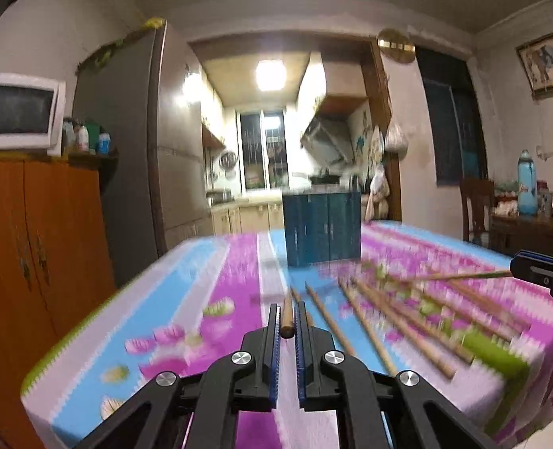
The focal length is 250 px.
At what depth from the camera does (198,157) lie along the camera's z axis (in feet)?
4.37

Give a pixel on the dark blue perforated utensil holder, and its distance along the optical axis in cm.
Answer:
(321, 229), 42.9 cm

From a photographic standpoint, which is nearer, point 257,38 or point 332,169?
point 257,38

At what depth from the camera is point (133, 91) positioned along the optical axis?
0.86m

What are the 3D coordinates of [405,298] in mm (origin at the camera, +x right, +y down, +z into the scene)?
(167, 92, 275)

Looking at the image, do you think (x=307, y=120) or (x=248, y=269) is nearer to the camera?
(x=248, y=269)

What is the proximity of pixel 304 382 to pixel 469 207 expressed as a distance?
224.0cm

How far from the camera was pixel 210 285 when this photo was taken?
38.6cm

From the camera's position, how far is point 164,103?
90.8 cm

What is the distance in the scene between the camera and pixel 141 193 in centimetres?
90.3

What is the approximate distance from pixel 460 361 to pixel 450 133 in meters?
2.20

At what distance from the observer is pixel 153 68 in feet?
2.75

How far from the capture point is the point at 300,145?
3.66m

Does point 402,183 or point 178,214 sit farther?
point 402,183

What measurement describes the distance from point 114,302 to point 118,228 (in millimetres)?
744

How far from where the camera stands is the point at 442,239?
0.55 meters

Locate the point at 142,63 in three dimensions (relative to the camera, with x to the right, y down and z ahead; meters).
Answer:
(-0.624, -0.762, 0.836)

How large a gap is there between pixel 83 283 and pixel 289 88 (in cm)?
326.4

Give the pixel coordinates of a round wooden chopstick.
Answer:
(287, 320)
